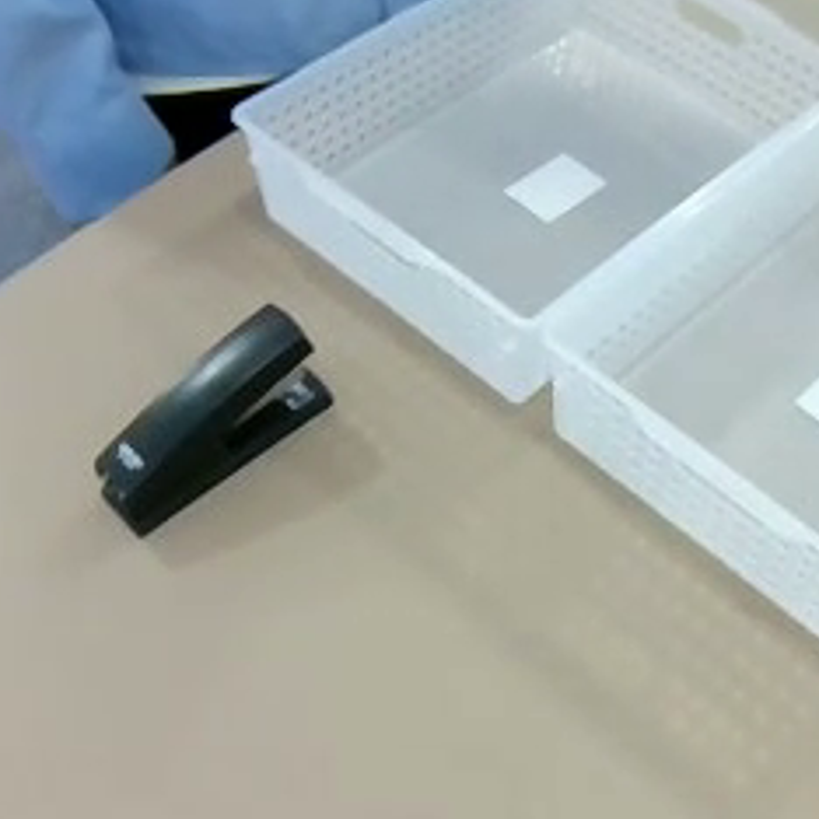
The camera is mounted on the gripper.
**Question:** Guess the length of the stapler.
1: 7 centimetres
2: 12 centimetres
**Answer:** 2: 12 centimetres

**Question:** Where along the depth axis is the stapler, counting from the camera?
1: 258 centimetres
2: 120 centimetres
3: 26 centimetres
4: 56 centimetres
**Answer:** 4: 56 centimetres

